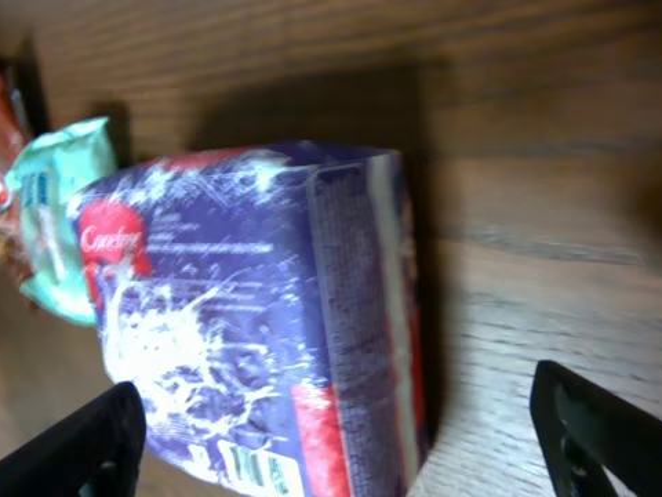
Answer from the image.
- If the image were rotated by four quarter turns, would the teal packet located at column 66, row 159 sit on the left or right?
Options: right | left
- left
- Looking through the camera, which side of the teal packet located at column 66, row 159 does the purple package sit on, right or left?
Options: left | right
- right
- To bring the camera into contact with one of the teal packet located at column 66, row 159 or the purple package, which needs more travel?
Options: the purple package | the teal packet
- the teal packet
